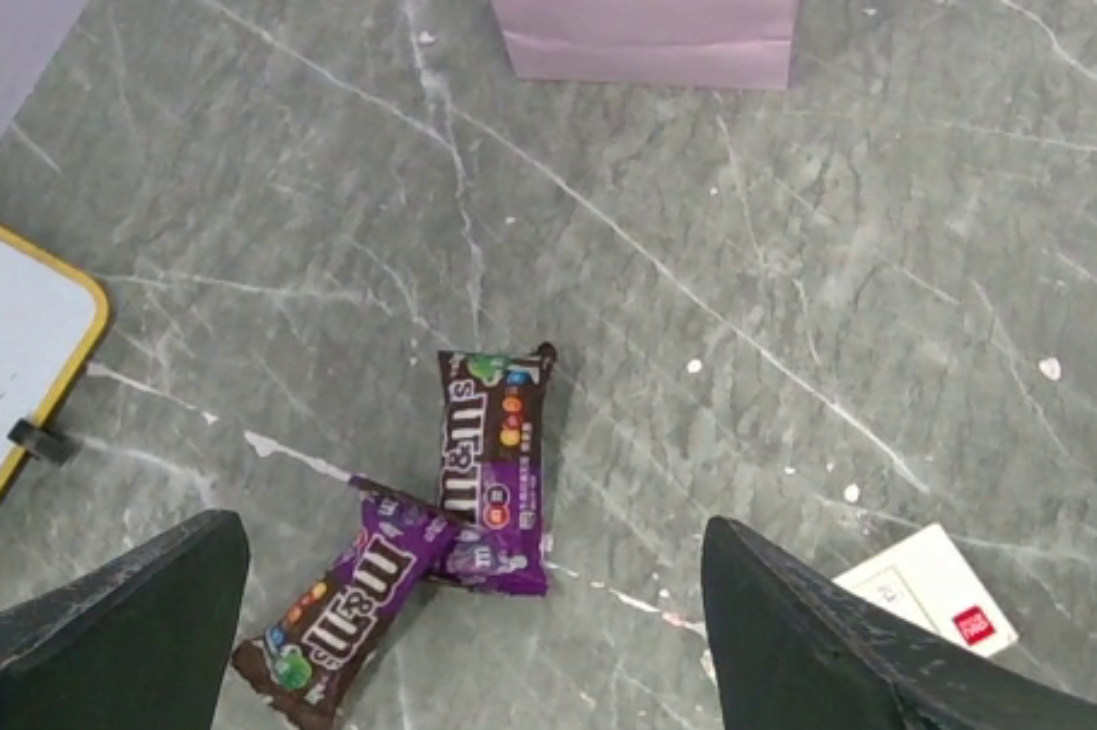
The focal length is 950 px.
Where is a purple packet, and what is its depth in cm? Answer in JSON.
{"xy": [496, 392], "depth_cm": 45.3}
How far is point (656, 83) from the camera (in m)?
0.517
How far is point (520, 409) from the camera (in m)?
0.448
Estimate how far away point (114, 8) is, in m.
0.632
